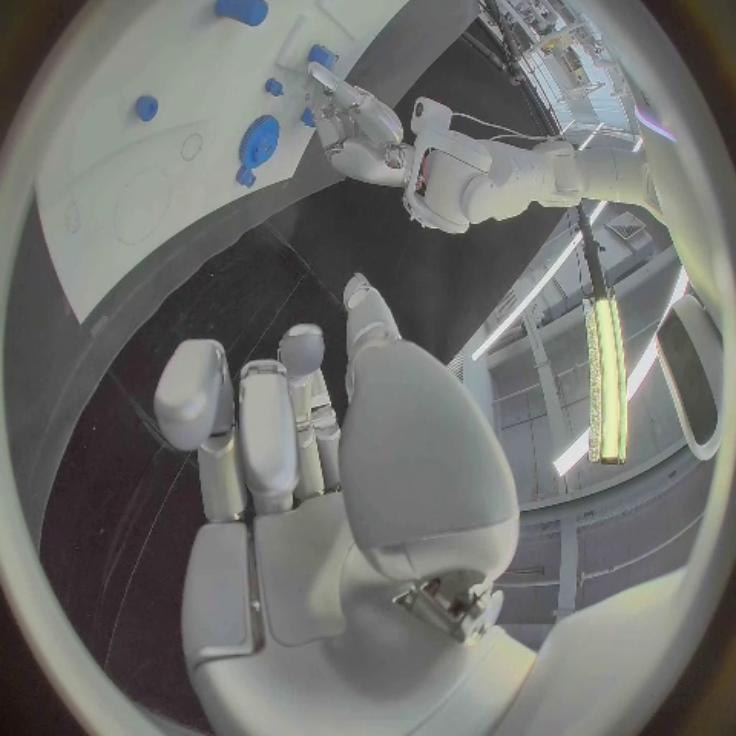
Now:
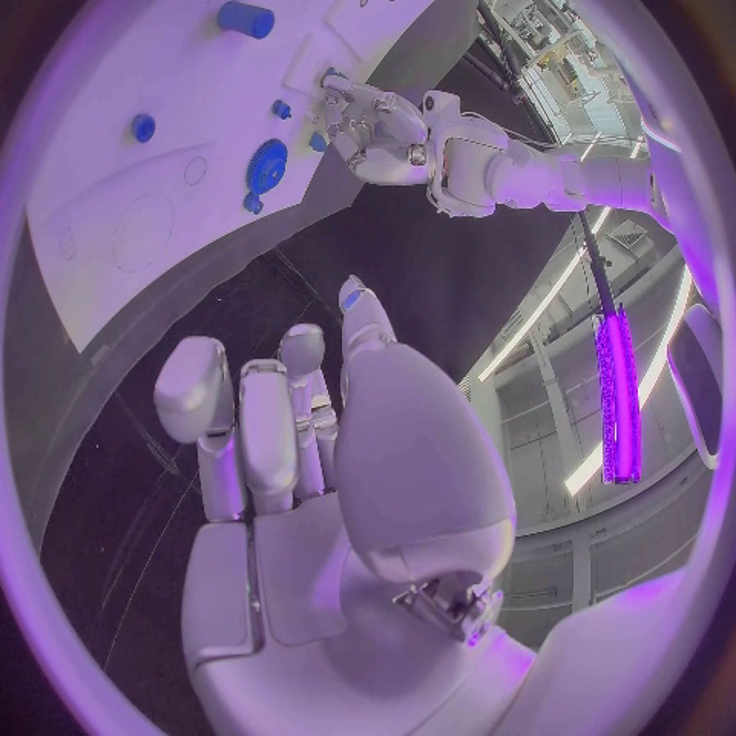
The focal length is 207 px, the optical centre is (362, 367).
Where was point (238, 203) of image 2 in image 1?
[231, 176]
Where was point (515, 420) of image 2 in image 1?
[507, 401]
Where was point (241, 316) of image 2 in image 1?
[234, 291]
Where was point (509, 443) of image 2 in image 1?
[500, 423]
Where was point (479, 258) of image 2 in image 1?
[473, 237]
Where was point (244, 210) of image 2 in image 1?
[237, 184]
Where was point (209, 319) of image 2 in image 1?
[203, 294]
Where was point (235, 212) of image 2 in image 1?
[228, 185]
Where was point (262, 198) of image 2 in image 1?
[255, 172]
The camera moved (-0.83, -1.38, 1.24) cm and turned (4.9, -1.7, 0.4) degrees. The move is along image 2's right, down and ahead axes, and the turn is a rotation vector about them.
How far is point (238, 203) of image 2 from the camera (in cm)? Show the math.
In image 1: (231, 176)
Lens distortion: too large to triangulate
Depth by eye ≈ 19.7 cm
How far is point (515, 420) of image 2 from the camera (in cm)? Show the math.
In image 1: (507, 401)
Lens distortion: too large to triangulate
Depth by eye ≈ 233.4 cm
